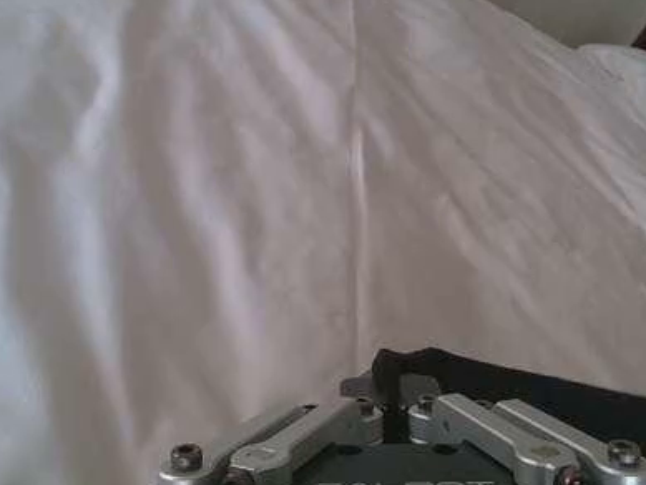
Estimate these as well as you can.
point (113, 440) vs point (92, 183) farther: point (92, 183)
point (585, 186) vs point (577, 264) farther: point (585, 186)
point (635, 198) vs point (203, 422) farther: point (635, 198)
point (24, 2) observed depth: 543 mm
distance between point (203, 422) and point (577, 264): 406 mm
